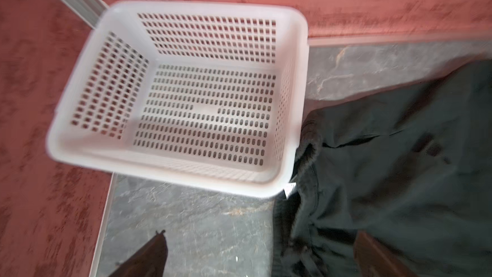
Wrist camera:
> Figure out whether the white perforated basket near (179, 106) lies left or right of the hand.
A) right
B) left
B)
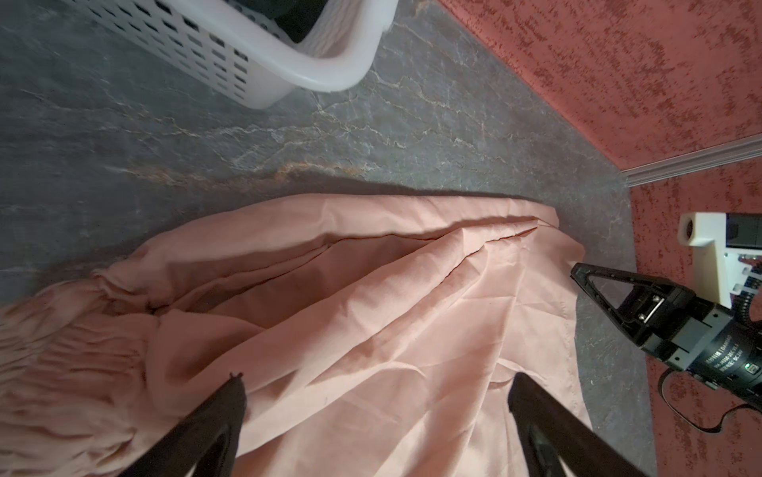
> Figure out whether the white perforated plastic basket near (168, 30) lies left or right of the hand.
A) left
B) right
A)
